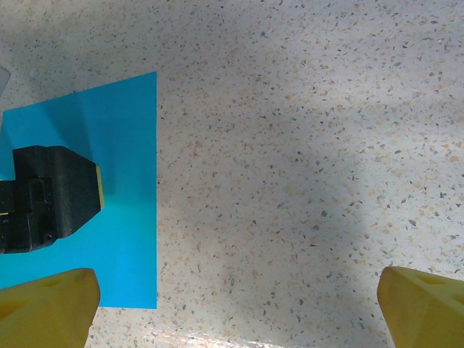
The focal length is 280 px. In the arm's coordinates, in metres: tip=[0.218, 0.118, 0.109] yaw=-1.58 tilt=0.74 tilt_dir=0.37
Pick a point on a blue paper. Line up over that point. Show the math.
Blue paper: pixel (105, 123)
Going straight down, the gripper lands at: (285, 260)
Gap right in the image ~ -0.157 m
Gap up in the image ~ 0.117 m
Image right, in the arm's axes = (cos(yaw), sin(yaw)) = (cos(-1.58), sin(-1.58)) = (-0.009, -1.000)
Image up, in the arm's axes = (-sin(yaw), cos(yaw)) = (1.000, -0.009)
Move = gap right * image right + gap up * image up = -0.157 * (-0.009, -1.000) + 0.117 * (1.000, -0.009) = (0.118, 0.156) m
Goal = tip + move = (0.218, 0.118) + (0.118, 0.156) = (0.336, 0.274) m
Length of the move = sqrt(0.118**2 + 0.156**2) = 0.196 m
Lined up already (within 0.02 m)? 0.196 >= 0.02, so no
